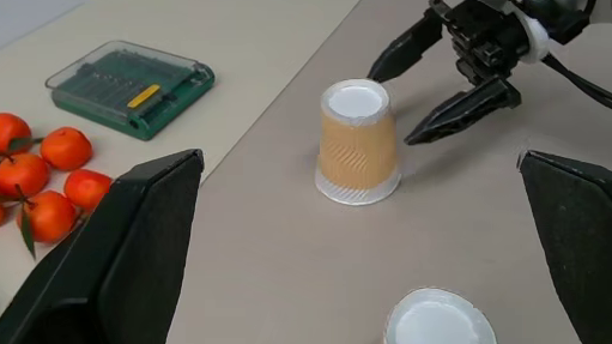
1. distance camera the paper cup @ (358,170)
Measure in mm. A rough figure will do.
about 373 mm
2. I'm curious how long the paper cup @ (358,170) is. Measure in mm. A rough figure will do.
about 100 mm
3. How wide is the paper cup @ (358,170) where the fingers would close on it in mm? A rough figure will do.
about 59 mm
